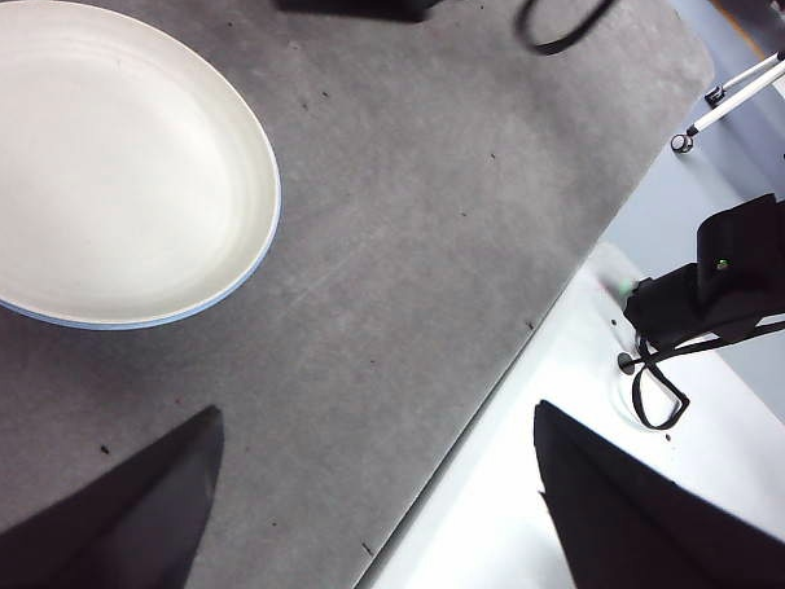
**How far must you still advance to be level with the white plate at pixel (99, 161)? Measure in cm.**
22.9cm.

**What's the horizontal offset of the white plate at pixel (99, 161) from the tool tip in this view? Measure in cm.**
15.9cm to the left.

